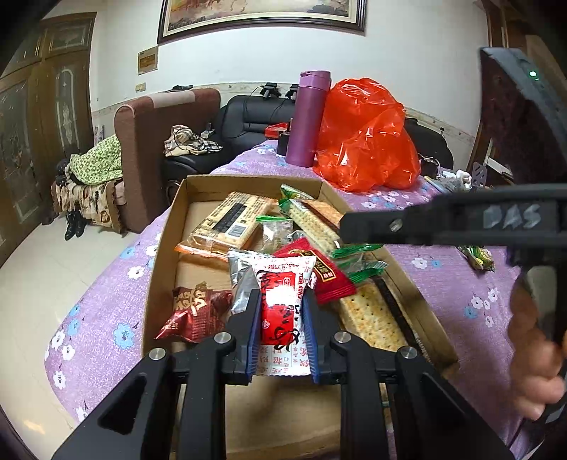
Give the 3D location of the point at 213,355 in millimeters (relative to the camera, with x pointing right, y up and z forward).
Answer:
(-25, -42, 68)

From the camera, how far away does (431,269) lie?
240mm

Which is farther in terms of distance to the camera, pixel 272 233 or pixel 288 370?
pixel 272 233

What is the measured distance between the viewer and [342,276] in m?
0.15

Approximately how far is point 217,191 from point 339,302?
222 mm

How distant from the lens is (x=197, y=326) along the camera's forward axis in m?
0.12

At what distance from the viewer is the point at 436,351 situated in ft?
0.41

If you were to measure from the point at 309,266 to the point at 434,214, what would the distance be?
0.07 metres

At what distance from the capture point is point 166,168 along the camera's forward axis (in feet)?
3.85

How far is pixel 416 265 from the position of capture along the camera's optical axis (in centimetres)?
24.4

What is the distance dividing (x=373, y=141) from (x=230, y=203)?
0.941ft

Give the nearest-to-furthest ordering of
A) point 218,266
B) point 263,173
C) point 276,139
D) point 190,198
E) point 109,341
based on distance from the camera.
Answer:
1. point 109,341
2. point 218,266
3. point 190,198
4. point 263,173
5. point 276,139

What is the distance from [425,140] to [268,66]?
138.4 cm

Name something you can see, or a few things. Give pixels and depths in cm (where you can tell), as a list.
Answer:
- dark red pouch (195,311): 12.5 cm
- orange biscuit pack (230,223): 22.2 cm
- orange plastic bag (365,138): 35.1 cm
- purple bottle (308,116): 39.9 cm
- green snack (477,254)
- cardboard box (161,269): 15.6 cm

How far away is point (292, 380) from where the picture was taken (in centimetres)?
12.7

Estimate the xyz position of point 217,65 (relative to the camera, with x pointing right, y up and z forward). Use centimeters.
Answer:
(-57.8, 152.0, 140.5)

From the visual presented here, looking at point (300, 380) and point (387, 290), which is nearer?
point (300, 380)

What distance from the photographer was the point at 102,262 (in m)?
1.10
